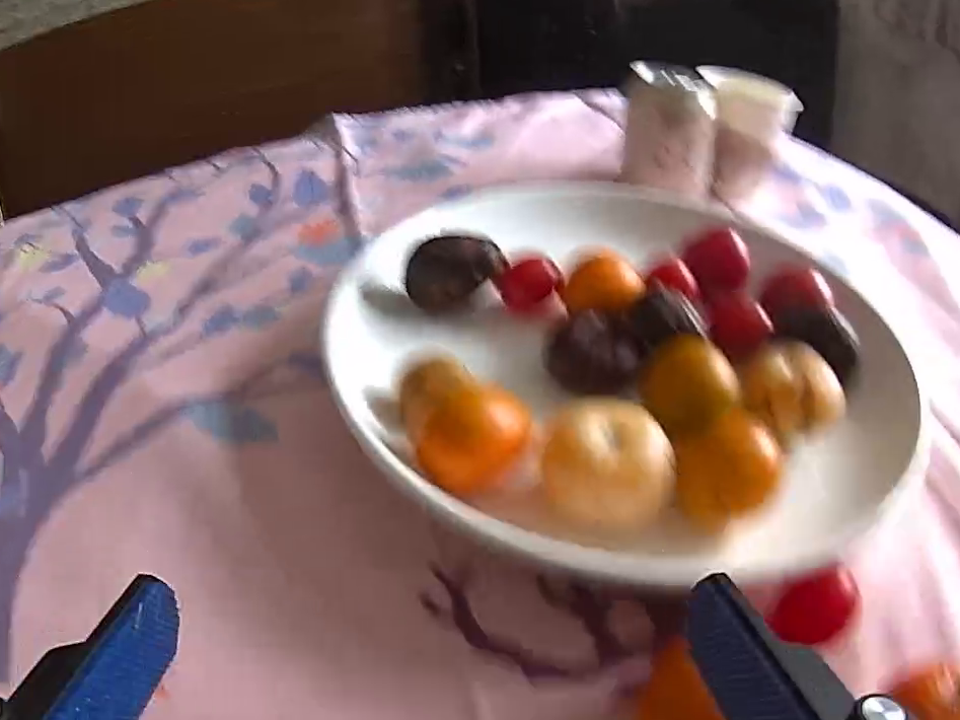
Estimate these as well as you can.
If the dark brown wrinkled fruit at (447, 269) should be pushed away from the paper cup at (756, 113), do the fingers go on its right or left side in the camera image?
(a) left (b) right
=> (b) right
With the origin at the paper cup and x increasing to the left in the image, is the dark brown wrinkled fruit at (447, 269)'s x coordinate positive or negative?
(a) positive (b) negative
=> (a) positive
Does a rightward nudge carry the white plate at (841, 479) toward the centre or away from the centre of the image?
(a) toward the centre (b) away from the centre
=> (b) away from the centre
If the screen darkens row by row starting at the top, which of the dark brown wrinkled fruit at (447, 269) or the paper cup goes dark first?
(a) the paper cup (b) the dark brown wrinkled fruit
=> (a) the paper cup
